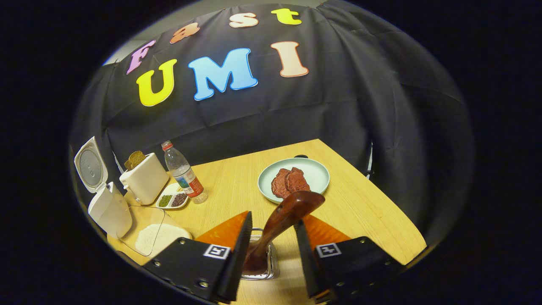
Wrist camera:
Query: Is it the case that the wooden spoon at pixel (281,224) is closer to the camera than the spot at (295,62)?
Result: yes
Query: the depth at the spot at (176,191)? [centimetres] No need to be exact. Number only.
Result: 40
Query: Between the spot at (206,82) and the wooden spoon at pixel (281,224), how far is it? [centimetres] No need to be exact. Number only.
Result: 74
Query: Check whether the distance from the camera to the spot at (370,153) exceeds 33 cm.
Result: yes
